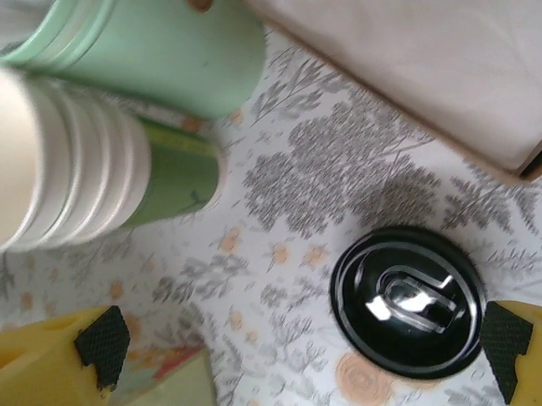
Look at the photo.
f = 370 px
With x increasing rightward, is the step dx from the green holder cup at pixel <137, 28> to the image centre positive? Yes
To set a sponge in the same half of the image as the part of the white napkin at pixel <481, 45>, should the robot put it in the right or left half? Right
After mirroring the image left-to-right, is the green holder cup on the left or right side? Right
